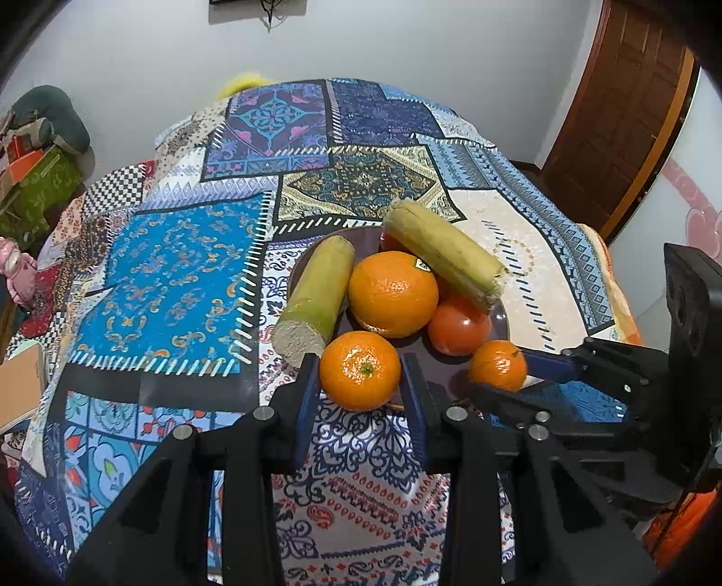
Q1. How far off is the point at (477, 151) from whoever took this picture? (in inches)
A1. About 17.1 in

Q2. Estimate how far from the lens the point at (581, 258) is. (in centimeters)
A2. About 27.8 cm

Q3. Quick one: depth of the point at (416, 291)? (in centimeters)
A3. About 18.5 cm

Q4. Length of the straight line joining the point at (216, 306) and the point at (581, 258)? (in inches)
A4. About 16.5 in

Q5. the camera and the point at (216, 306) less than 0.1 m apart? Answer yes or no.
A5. No

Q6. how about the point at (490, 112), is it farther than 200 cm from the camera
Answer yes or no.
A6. No

